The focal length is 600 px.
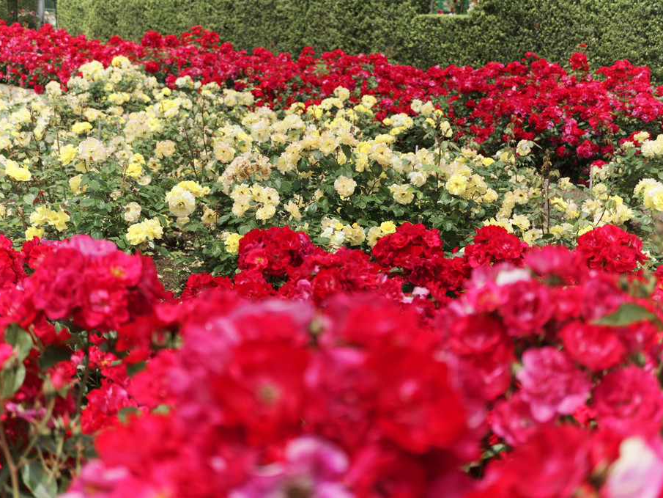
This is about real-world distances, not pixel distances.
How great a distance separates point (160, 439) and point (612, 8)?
918 cm

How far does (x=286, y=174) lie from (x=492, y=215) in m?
1.07

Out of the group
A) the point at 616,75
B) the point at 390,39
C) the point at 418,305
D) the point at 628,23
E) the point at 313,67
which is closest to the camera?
the point at 418,305

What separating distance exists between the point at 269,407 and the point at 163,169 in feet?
11.6

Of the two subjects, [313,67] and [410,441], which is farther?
[313,67]

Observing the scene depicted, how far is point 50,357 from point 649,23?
8.95 m

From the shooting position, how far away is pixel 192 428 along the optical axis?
0.55 m

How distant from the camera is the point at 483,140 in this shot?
207 inches

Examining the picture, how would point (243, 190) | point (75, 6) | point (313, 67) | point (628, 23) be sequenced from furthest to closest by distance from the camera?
1. point (75, 6)
2. point (628, 23)
3. point (313, 67)
4. point (243, 190)

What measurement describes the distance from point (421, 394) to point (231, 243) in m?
2.08

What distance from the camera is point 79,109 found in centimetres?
463

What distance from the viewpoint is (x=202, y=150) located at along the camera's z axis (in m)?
3.90

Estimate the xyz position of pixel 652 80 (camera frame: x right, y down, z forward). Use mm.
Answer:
(4295, -2255, 7953)

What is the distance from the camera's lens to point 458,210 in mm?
2889

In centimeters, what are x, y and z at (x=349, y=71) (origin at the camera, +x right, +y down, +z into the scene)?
(18, -180, 608)

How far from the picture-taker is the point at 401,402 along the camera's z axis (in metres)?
0.51

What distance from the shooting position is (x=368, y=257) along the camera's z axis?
165cm

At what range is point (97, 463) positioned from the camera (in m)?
0.61

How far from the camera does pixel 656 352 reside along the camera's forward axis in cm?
80

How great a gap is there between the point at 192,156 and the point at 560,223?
89.6 inches

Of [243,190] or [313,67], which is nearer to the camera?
[243,190]

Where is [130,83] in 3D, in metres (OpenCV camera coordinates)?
(-1.98, -1.63, 5.93)

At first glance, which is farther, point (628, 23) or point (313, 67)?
point (628, 23)
